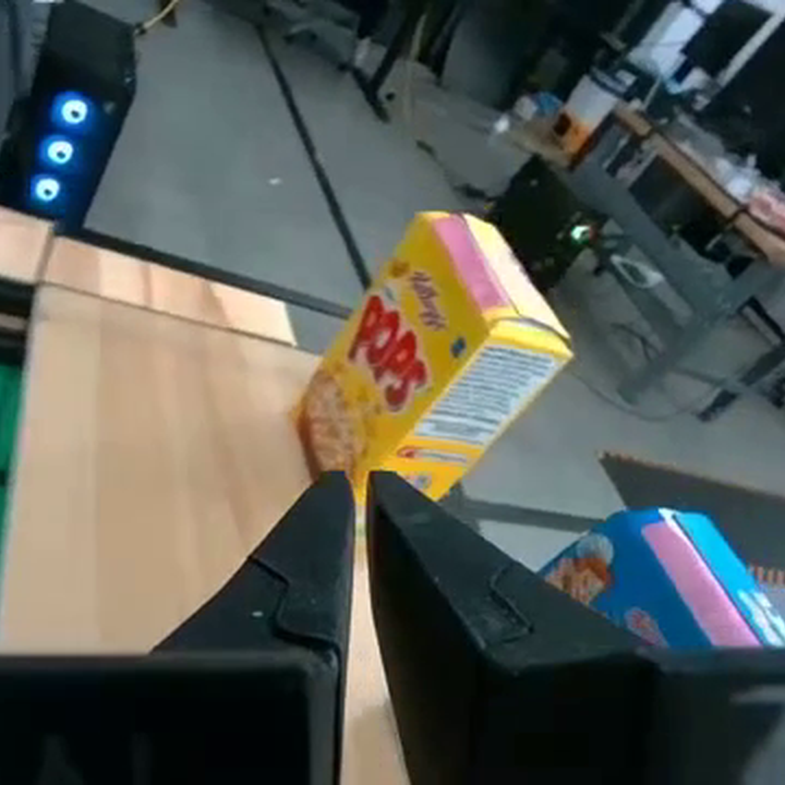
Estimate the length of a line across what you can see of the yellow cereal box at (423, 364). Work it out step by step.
True size ≈ 8.1 cm
Endpoints: (353, 315), (510, 425)
Size in pixels = sqrt((510 - 353)^2 + (425 - 315)^2) = 192 px
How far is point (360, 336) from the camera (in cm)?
30.3
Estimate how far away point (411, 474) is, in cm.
28.7
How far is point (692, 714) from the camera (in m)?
0.03
